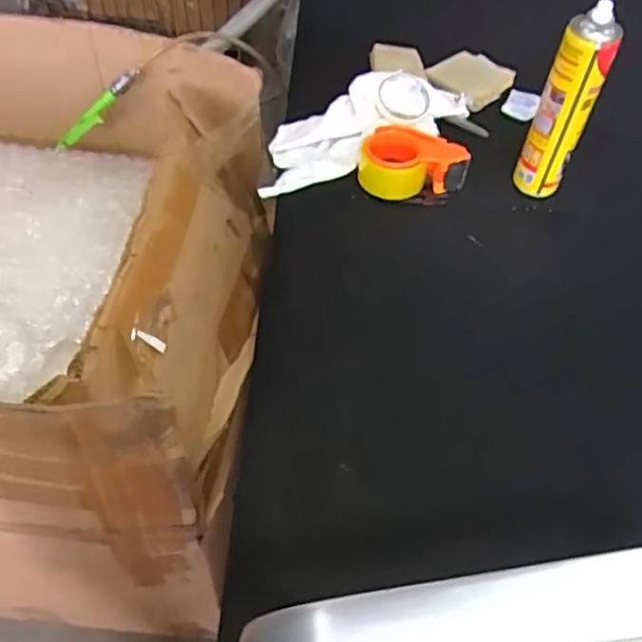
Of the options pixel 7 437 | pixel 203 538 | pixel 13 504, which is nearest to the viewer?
pixel 7 437

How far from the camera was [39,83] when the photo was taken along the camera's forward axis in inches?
40.49

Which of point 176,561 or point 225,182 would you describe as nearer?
point 176,561

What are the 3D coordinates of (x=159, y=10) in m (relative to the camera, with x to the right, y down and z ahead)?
(-0.600, -1.148, 2.374)

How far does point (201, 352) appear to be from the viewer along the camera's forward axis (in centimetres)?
85.0

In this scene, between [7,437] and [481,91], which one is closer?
[7,437]

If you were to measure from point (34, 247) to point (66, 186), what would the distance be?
0.14m

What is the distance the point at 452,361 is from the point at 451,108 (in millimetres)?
438

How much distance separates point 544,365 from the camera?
2.573 feet

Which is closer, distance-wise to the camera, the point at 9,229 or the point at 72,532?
the point at 72,532

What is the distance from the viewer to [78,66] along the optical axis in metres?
1.00

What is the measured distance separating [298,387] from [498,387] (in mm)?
256

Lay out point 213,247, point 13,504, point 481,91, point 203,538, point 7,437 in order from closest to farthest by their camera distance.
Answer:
1. point 7,437
2. point 13,504
3. point 203,538
4. point 213,247
5. point 481,91

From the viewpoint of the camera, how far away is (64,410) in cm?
58.2

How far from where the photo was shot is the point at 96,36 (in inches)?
37.65

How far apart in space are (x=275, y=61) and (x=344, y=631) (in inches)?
87.71

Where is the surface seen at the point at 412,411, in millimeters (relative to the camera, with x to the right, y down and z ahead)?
(115, 114, 804)

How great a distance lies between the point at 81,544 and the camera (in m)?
0.79

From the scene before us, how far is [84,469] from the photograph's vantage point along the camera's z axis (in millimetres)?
661

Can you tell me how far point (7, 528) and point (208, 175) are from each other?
1.820 feet

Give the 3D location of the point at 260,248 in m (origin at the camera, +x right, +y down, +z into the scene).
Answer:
(-0.098, -0.119, 1.046)

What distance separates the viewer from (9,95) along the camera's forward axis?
1066 mm

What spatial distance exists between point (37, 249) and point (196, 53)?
369 mm
